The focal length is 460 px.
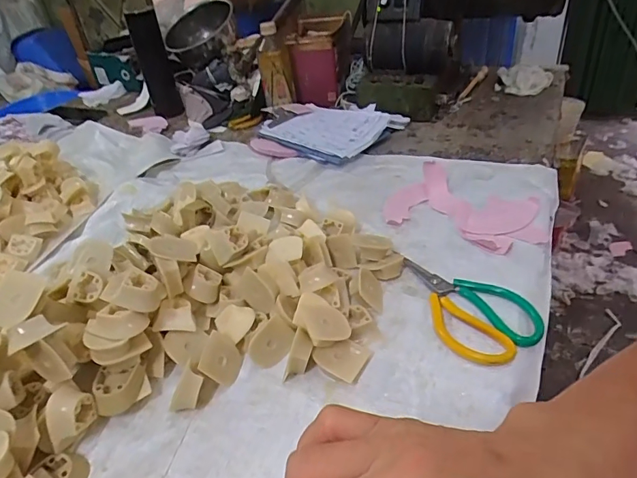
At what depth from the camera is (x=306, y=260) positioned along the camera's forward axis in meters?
0.558

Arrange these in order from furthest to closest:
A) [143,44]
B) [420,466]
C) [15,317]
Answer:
[143,44], [15,317], [420,466]

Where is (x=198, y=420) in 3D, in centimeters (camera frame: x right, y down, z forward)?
(-11.0, 16.6, 41.5)

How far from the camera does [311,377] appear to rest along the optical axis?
440mm

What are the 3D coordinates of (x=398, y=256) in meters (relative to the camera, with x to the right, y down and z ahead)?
(0.097, 0.021, 0.553)

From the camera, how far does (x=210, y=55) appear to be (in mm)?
1042

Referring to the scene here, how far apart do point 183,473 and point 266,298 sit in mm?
181

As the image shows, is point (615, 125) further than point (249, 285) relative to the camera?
Yes

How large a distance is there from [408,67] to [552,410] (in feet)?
2.523

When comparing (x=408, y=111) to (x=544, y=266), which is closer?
(x=544, y=266)

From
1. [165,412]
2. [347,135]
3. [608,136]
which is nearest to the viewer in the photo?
[165,412]

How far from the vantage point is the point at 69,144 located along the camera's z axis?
3.024 ft

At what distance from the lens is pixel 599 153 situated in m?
2.049

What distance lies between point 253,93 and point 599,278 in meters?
1.220

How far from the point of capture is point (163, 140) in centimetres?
90.9

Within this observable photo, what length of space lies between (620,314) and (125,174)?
1.362 meters

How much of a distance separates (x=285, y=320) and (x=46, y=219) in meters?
0.427

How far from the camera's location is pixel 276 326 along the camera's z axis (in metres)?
0.458

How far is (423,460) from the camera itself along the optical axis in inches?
6.38

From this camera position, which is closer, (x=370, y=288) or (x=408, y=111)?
(x=370, y=288)

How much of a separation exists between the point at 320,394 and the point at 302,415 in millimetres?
27

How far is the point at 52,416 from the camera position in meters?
0.378

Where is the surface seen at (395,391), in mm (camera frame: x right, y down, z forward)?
(71, 141, 418)
